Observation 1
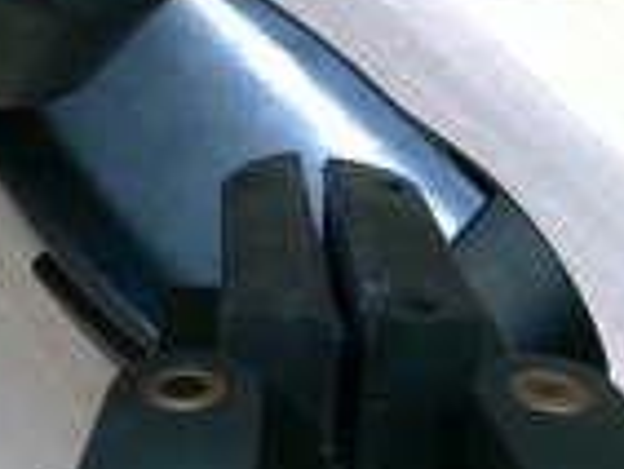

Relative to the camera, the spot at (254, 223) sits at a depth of 8.7 cm.
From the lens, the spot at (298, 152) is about 10.6 cm away.
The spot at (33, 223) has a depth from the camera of 12.4 cm.
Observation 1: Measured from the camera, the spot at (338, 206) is 9.1 cm away.
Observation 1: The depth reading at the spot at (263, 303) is 7.4 cm.
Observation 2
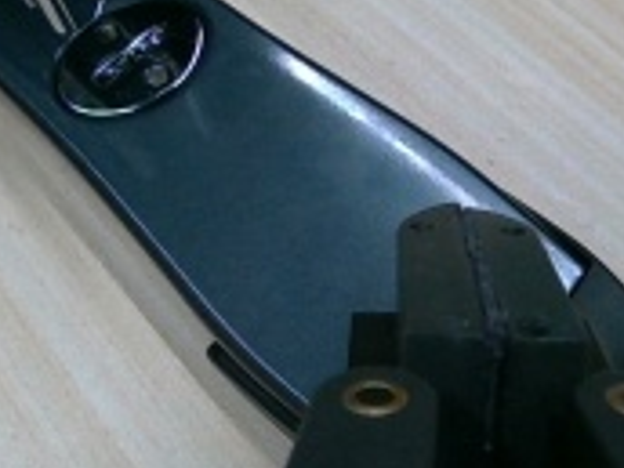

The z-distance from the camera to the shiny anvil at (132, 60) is 13.9 cm.
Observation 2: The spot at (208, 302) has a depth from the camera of 12.0 cm.
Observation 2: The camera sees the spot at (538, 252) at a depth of 8.8 cm.
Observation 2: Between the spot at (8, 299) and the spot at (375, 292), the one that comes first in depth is the spot at (375, 292).
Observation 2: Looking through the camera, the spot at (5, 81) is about 14.2 cm away.
